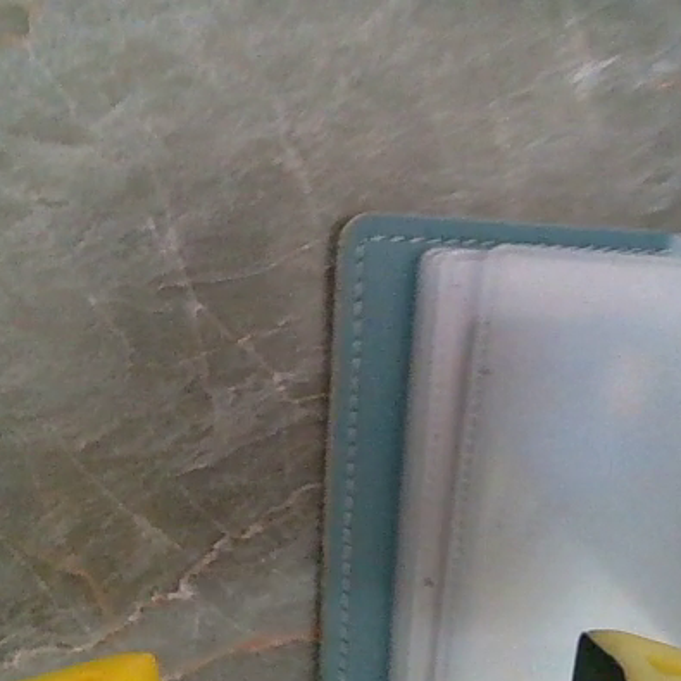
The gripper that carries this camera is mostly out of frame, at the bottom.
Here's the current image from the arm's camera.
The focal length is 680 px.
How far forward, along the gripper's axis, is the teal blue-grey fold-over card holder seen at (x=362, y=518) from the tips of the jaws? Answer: Approximately 1.2 in
